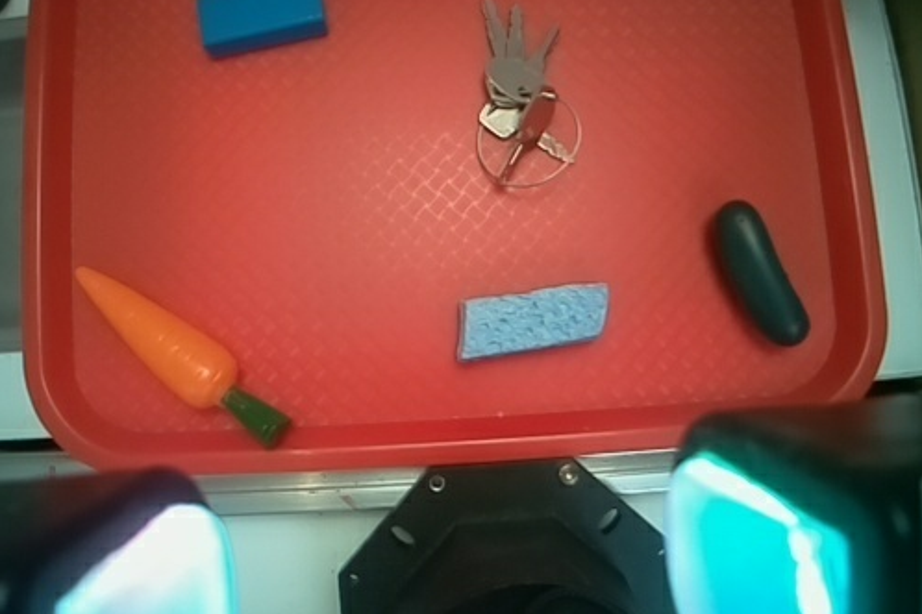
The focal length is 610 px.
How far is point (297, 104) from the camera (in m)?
0.30
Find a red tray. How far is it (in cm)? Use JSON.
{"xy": [432, 437], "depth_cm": 28.0}
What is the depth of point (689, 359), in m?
0.29
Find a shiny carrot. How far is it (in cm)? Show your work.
Pixel: (161, 339)
Edges: (157, 380), (197, 331)
Span in the image = √((197 − 157)² + (380 − 331)²) = 63 px
Actual span ≈ 2.8 cm
Distance = focal length × actual span / span in the image = 610 × 2.8 / 63 = 27.1 cm
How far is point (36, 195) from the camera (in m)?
0.28
